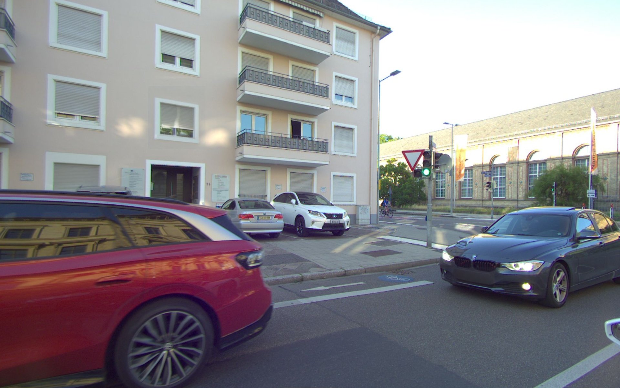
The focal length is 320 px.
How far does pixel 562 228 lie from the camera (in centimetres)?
619

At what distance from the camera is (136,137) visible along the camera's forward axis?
1275cm

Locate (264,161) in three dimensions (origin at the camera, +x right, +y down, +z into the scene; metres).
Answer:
(-2.32, -1.64, 15.59)

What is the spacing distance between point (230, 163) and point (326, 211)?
5714 millimetres

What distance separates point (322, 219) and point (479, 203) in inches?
1652

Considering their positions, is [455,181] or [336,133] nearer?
[336,133]

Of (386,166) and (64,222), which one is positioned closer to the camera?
(64,222)

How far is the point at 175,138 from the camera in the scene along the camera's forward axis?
13.5 m

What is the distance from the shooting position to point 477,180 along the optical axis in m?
46.3

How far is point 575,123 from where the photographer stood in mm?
35537

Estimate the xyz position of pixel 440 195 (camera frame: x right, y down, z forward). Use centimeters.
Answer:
(2115, -17, 5241)

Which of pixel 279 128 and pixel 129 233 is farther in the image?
pixel 279 128

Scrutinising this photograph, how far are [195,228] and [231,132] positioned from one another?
12.2 m

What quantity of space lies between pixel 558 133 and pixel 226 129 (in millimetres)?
40056

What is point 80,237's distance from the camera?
3.52 metres

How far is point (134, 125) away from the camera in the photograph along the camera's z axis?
1271cm

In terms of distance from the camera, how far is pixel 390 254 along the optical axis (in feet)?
28.4

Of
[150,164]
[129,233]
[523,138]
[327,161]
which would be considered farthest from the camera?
[523,138]

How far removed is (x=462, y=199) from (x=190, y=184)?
144 ft

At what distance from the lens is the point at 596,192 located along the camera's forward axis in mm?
34066

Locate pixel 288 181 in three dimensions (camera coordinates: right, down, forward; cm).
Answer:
(-123, -74, 1630)

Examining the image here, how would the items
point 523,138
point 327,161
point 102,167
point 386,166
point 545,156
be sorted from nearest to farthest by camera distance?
point 102,167 < point 327,161 < point 545,156 < point 523,138 < point 386,166

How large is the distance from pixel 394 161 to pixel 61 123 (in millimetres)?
56583
